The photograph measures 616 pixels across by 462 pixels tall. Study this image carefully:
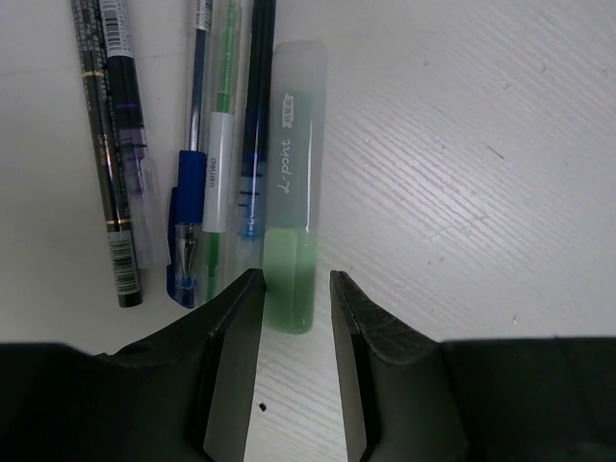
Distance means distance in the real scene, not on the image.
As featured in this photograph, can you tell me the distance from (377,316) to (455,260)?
100 millimetres

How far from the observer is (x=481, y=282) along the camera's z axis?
0.182 m

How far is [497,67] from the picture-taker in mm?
171

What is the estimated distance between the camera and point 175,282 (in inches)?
6.36

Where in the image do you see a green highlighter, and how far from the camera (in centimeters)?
(294, 184), 15.3 centimeters

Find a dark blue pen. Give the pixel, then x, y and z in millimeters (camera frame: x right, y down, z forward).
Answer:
(255, 135), at (-23, -42, 157)

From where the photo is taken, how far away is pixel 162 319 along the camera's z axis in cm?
16.7

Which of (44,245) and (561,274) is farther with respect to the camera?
(561,274)

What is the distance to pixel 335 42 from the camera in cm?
16.2

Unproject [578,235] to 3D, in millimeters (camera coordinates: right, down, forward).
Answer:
(134, -1, 186)

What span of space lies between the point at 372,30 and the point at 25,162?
15.6cm

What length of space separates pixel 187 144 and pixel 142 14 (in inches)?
2.15

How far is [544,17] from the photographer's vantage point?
17.1 centimetres

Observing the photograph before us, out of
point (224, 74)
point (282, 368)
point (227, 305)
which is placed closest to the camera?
point (227, 305)

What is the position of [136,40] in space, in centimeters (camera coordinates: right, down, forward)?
(-7.1, -8.0, 15.2)

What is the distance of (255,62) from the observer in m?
0.154

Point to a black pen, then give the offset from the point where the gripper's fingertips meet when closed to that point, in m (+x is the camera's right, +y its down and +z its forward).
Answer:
(107, 144), offset (-0.075, -0.053, 0.000)

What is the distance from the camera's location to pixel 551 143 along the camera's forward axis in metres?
0.178

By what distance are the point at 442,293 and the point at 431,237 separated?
2.8 cm

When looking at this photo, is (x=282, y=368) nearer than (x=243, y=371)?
No
